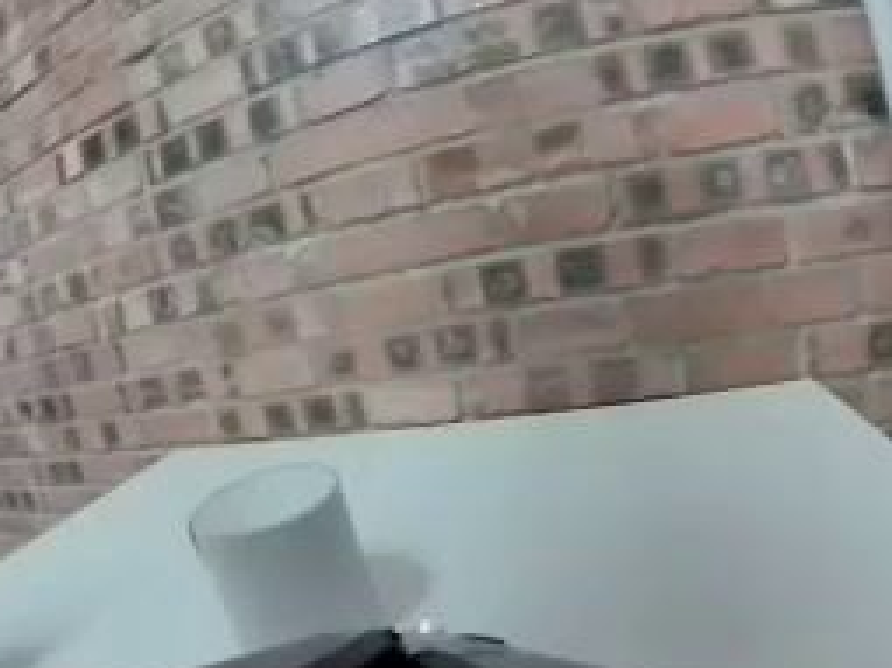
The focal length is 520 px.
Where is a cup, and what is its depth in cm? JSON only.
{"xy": [278, 550], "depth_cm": 24.1}
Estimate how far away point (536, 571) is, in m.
0.305
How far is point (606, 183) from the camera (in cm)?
48.4
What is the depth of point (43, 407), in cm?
84.6
